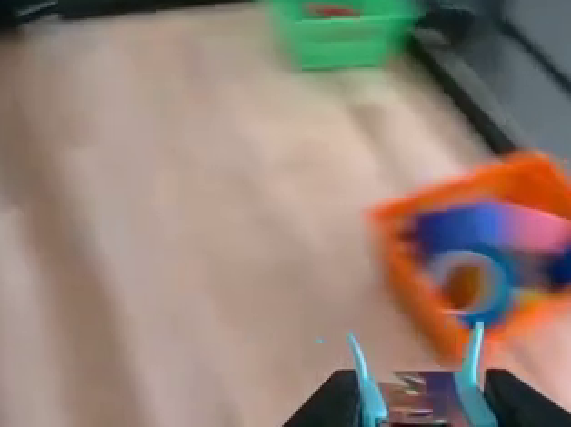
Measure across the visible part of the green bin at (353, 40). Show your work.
Real span ≈ 13.3 cm
Opposite edges: (271, 17), (415, 17)
Span in pixels = 415 - 271 = 144 px
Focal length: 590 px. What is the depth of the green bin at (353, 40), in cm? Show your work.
Distance = focal length × real span / span in pixels = 590 × 13.3 / 144 = 54.5 cm
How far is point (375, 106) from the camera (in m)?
0.522
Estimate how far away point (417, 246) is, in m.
0.369
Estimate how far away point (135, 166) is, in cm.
43.8
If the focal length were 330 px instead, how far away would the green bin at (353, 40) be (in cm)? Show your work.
Distance = focal length × real span / span in pixels = 330 × 13.3 / 144 = 30.5 cm
